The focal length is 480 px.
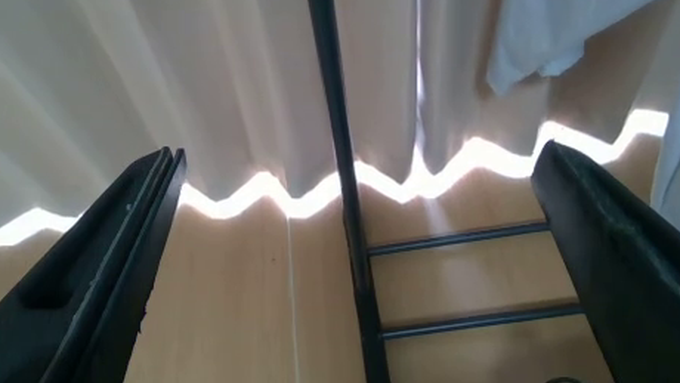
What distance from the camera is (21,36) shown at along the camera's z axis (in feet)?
1.980

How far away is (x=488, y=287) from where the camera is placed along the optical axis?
849 mm

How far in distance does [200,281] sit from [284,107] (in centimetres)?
38.3

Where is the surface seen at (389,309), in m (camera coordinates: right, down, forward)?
(0.084, 0.204, 0.843)

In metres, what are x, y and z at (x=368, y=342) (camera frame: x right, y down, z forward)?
(0.046, 0.246, 0.799)

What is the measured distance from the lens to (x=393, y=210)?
94.4 cm

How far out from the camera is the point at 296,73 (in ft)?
2.324

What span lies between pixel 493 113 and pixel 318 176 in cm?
34.1

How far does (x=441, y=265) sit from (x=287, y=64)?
0.449 meters

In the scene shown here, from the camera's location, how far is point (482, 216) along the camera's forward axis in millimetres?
920

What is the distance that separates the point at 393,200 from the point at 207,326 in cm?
41.7

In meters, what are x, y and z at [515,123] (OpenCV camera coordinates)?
(0.327, -0.128, 0.917)

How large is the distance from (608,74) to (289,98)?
1.694 ft

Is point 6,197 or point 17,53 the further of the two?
point 6,197

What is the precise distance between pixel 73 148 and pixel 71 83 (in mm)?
136

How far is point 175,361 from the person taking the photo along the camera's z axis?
0.827m

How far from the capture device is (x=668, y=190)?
606mm

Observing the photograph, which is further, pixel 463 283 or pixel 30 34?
pixel 463 283

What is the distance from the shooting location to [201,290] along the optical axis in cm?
89.5

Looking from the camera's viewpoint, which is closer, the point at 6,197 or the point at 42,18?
the point at 42,18

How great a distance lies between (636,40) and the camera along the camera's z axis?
727 millimetres
